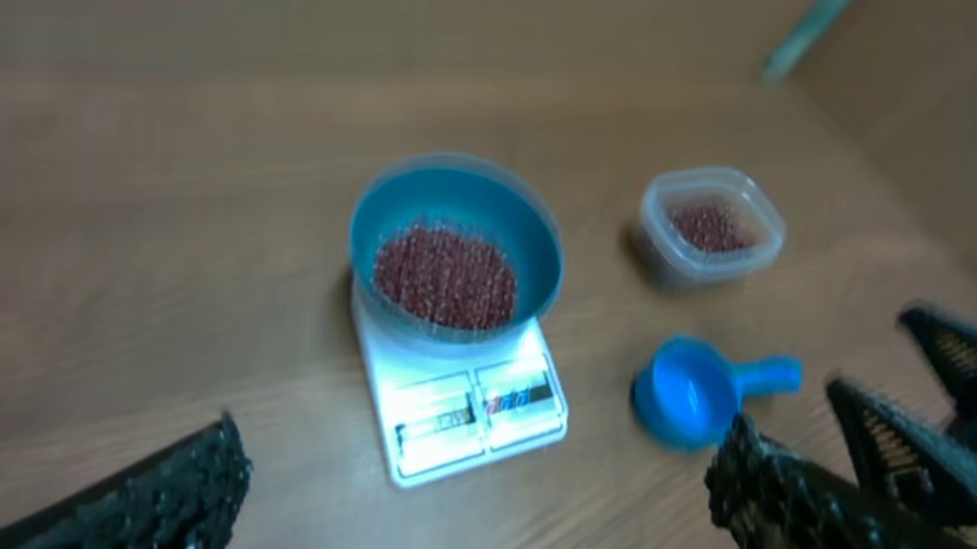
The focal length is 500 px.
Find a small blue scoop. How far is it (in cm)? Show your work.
Pixel: (690, 389)
Edges: (705, 445), (722, 357)
Size in the image = sqrt((722 - 705)**2 + (445 - 357)**2) = 90 px
Real size ~ 8.3 cm
Depth = focal length * real size / size in the image = 500 * 8.3 / 90 = 46.1 cm
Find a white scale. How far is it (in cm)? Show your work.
Pixel: (469, 403)
Edges: (371, 386), (545, 345)
Size in the image = sqrt((545 - 371)**2 + (386 - 345)**2) = 179 px
Real size ~ 15.4 cm
Depth = focal length * real size / size in the image = 500 * 15.4 / 179 = 43.0 cm
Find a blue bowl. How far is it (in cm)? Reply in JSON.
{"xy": [446, 188], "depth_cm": 43.9}
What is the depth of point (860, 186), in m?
0.788
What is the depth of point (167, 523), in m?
0.075
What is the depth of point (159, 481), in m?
0.072
